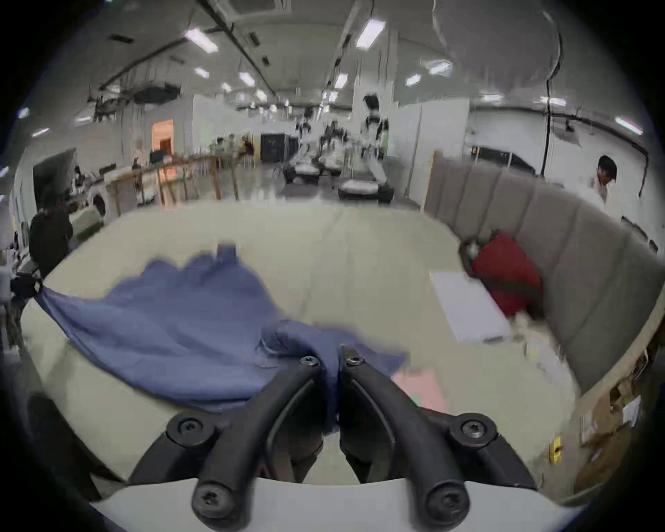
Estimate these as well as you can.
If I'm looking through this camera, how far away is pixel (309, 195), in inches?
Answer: around 116.2 in
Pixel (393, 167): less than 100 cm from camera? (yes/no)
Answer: no
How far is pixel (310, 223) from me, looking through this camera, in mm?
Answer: around 715 mm
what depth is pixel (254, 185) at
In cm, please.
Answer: around 359.6 cm
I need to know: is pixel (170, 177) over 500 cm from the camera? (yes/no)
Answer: no
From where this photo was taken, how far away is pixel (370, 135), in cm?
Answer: around 189.0 cm
